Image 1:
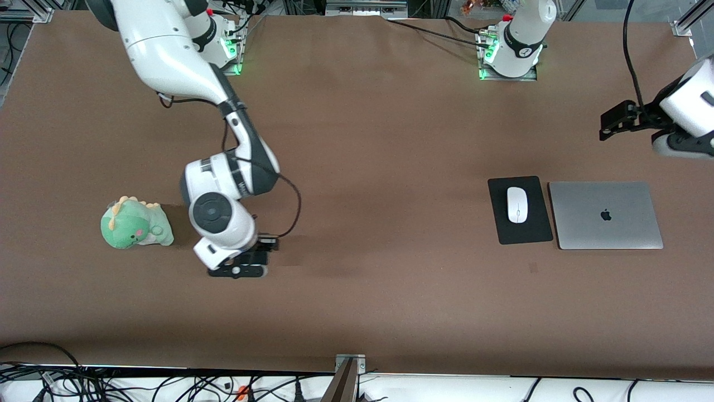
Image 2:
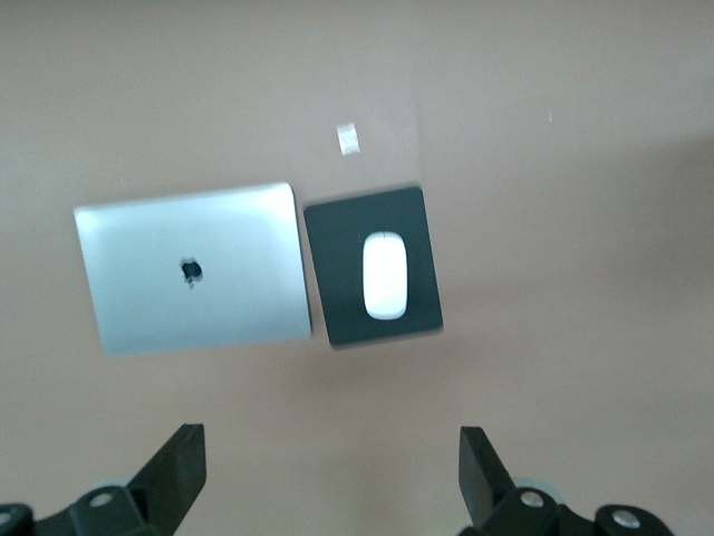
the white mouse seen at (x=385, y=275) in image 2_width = 59 mm
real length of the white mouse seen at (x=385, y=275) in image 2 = 121 mm
